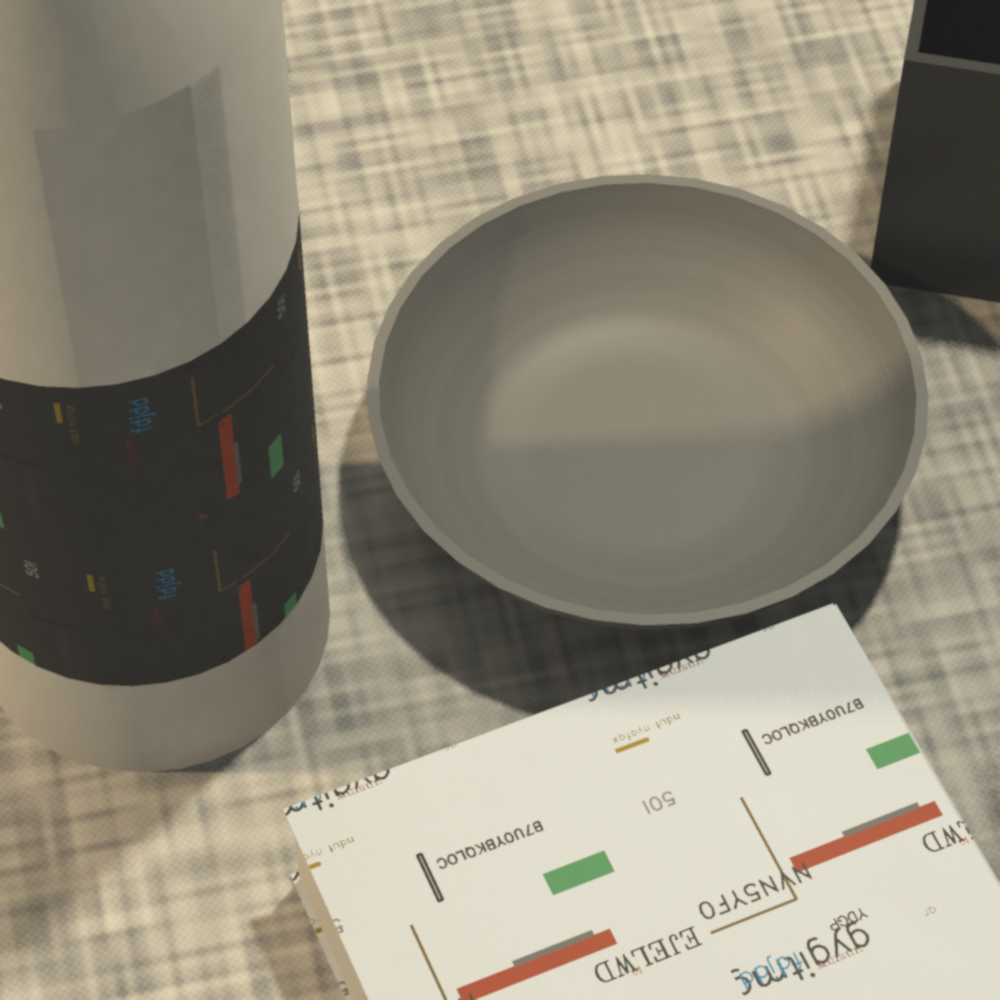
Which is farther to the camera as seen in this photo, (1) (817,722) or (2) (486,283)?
(2) (486,283)

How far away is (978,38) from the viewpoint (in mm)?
856

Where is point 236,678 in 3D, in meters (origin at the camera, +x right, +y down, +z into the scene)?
(-0.062, 0.042, 0.730)

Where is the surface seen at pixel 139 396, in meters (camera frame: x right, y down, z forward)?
(-0.073, -0.021, 0.629)

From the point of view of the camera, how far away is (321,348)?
82.4cm

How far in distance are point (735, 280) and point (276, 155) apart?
0.233m

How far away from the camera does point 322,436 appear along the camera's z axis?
0.808m

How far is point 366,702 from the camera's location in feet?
2.500

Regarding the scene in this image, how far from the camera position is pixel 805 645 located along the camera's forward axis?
733 millimetres

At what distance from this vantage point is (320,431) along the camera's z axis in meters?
0.809

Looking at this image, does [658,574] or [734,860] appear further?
[658,574]

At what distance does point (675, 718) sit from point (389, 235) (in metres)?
0.188

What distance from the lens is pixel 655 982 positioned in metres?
0.684

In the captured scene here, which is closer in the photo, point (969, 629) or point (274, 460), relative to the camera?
point (274, 460)

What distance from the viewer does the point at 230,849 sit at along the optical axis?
2.424 ft

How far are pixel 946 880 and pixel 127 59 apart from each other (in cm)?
27.3

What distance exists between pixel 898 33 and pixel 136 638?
317 mm

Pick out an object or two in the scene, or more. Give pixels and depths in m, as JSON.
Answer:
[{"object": "bowl", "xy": [647, 401], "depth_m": 0.809}]
